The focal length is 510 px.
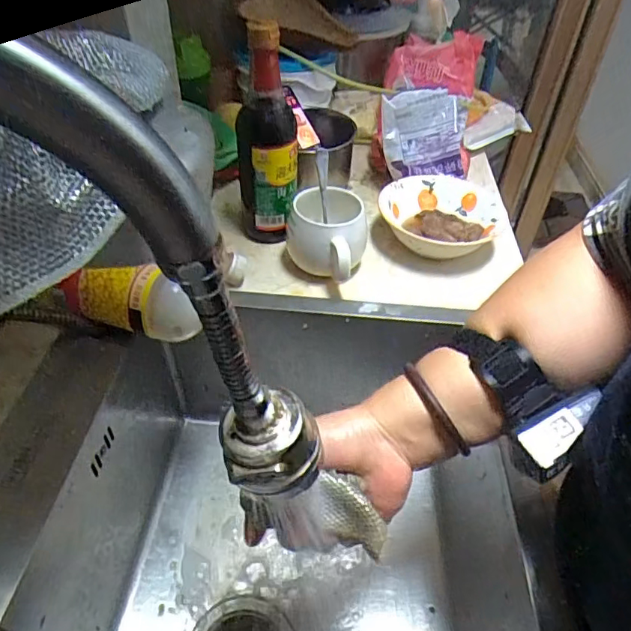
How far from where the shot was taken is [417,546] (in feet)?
1.900

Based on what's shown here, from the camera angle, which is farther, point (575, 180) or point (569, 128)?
point (575, 180)

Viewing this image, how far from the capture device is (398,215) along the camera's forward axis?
0.645m

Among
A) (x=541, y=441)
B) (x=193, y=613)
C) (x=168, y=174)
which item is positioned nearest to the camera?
(x=168, y=174)

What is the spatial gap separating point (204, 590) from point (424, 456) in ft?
1.059

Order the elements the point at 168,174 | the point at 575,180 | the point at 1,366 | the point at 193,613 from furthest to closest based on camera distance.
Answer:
1. the point at 575,180
2. the point at 193,613
3. the point at 1,366
4. the point at 168,174

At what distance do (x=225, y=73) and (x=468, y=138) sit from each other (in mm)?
370

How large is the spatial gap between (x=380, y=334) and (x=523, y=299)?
0.230 m

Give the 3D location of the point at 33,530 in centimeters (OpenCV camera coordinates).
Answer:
(-22.4, 17.1, 40.7)

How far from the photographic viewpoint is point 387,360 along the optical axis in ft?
1.969

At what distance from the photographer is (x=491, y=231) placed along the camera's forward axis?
23.93 inches

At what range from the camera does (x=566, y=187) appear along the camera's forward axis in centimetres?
220.1

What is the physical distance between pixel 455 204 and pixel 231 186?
0.302m

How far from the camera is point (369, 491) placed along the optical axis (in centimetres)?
36.2

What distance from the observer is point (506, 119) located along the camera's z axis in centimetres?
82.2

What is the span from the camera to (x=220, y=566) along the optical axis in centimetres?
55.1

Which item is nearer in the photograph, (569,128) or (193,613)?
(193,613)

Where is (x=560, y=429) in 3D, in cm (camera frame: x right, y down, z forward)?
(15.4, 7.1, 32.1)

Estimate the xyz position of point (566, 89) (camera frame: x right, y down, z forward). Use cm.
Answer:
(56.1, -50.6, 114.5)

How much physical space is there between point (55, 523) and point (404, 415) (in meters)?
0.299

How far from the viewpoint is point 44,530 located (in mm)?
413

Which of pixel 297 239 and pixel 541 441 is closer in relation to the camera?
pixel 541 441

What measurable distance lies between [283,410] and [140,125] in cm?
15.7
